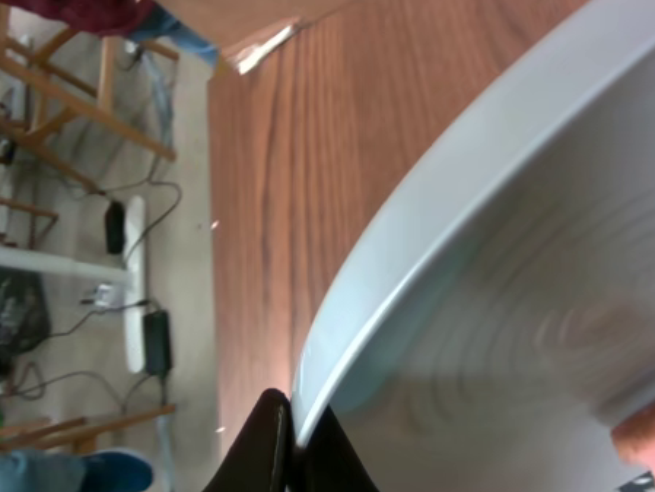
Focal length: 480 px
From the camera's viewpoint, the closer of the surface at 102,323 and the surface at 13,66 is the surface at 13,66.
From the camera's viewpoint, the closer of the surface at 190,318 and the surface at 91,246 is the surface at 190,318.
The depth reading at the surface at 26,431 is 1.70 m.
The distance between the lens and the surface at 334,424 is 0.08 m.
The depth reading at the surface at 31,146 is 1.87 m.
